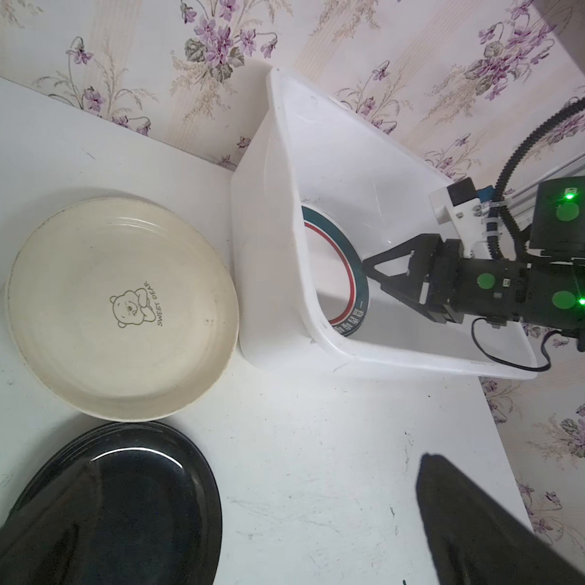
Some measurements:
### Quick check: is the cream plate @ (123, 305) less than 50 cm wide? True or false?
true

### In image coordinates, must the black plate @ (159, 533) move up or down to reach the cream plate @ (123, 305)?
up

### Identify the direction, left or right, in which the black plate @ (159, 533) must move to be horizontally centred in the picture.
right

